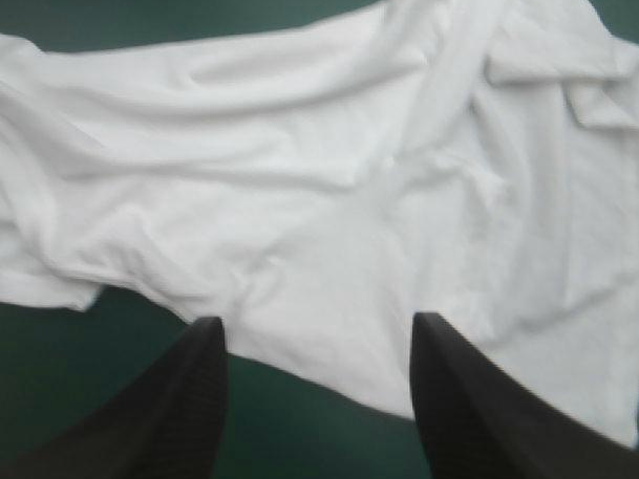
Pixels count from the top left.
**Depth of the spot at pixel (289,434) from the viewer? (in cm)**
I'd estimate 34.3 cm.

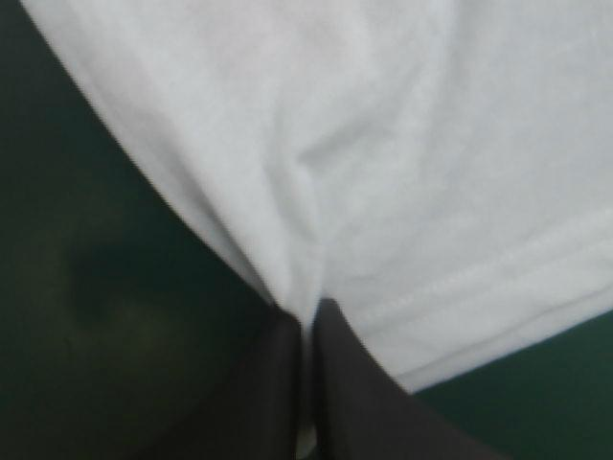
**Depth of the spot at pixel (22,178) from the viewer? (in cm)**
I'd estimate 9.7 cm.

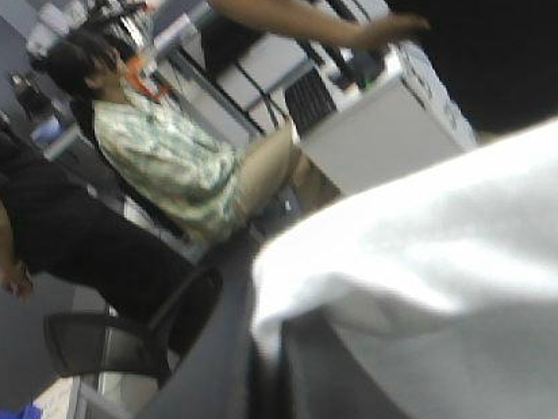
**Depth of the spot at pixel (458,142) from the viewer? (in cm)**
I'd estimate 204.7 cm.

